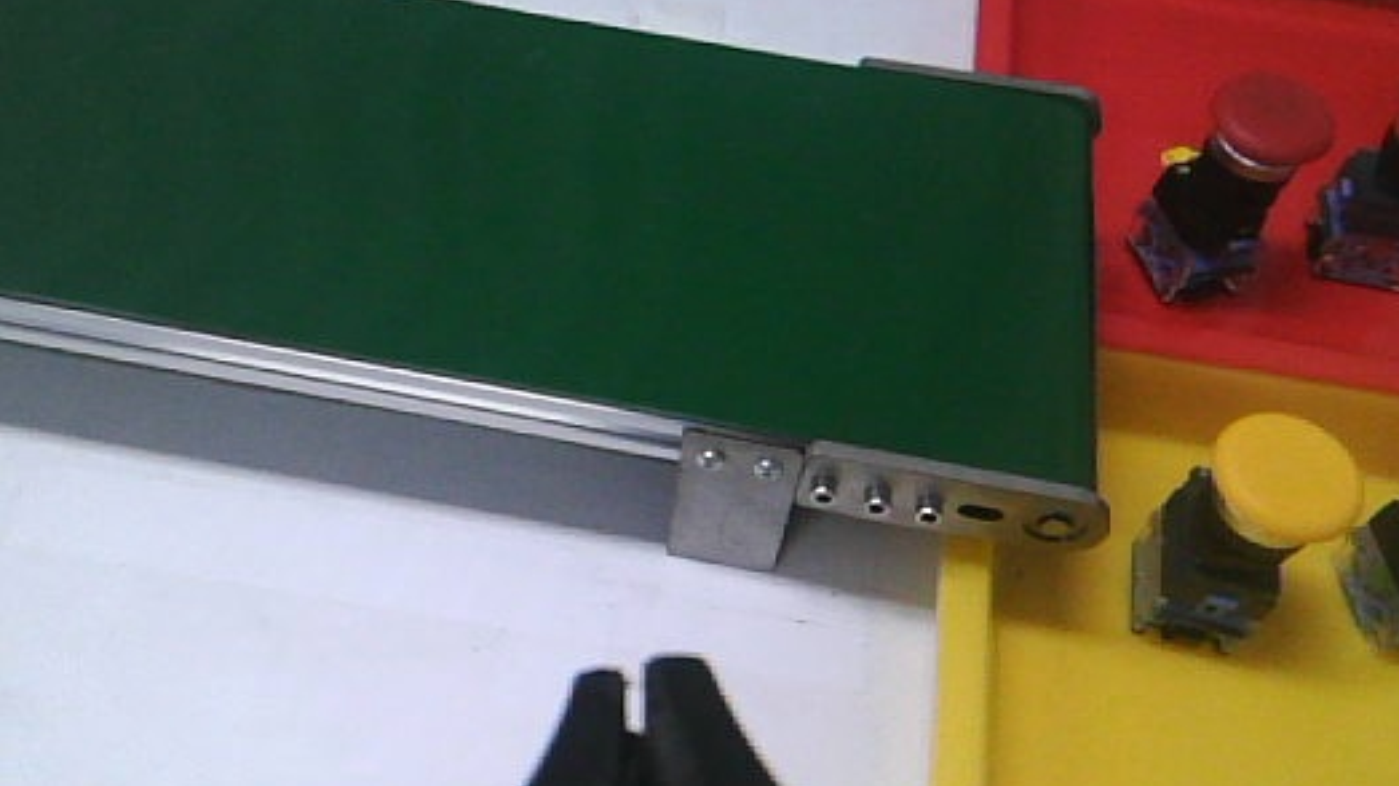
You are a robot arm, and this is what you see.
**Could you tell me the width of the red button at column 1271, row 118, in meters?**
0.036 m

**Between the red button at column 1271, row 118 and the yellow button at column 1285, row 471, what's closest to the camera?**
the yellow button

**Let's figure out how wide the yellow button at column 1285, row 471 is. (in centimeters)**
3.6 cm

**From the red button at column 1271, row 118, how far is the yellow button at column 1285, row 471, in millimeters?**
134 mm

